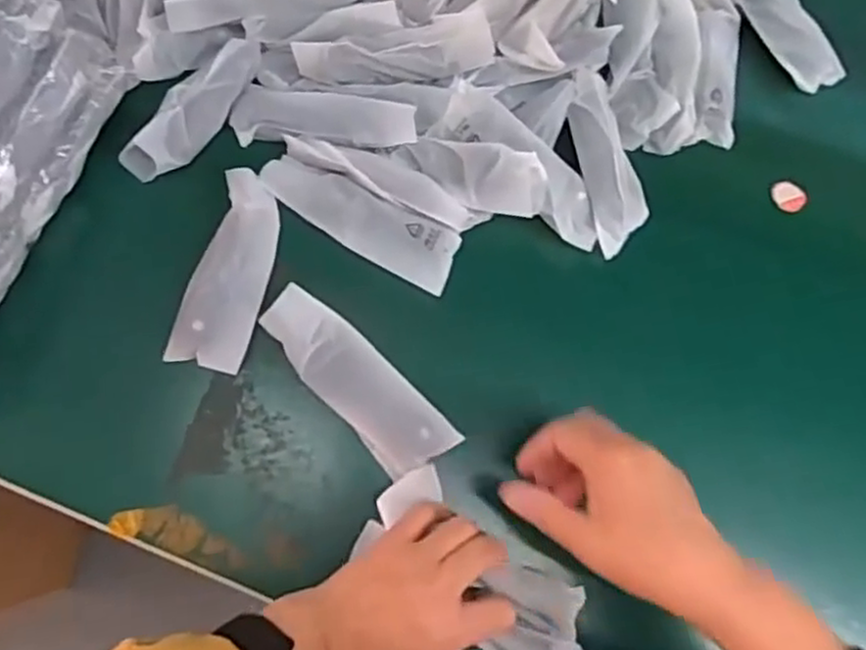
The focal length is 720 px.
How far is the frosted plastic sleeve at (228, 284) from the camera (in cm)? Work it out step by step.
Edge pixels: (260, 180), (199, 365)
Actual size ≈ 14.6 cm
Size in pixels = √((260 − 199)² + (365 − 180)²) = 195 px
Depth = focal length × actual size / size in pixels = 720 × 14.6 / 195 = 53.9 cm
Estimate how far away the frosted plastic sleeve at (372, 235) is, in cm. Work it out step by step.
Edge pixels: (261, 170), (451, 267)
Actual size ≈ 16.2 cm
Size in pixels = √((451 − 261)² + (267 − 170)²) = 213 px
Depth = focal length × actual size / size in pixels = 720 × 16.2 / 213 = 54.8 cm
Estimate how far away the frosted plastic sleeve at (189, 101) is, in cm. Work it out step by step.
Edge pixels: (253, 37), (139, 180)
Actual size ≈ 14.5 cm
Size in pixels = √((253 − 139)² + (180 − 37)²) = 183 px
Depth = focal length × actual size / size in pixels = 720 × 14.5 / 183 = 57.0 cm
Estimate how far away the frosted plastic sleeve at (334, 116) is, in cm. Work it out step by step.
Edge pixels: (230, 115), (414, 118)
Actual size ≈ 14.5 cm
Size in pixels = √((414 − 230)² + (118 − 115)²) = 184 px
Depth = focal length × actual size / size in pixels = 720 × 14.5 / 184 = 56.7 cm
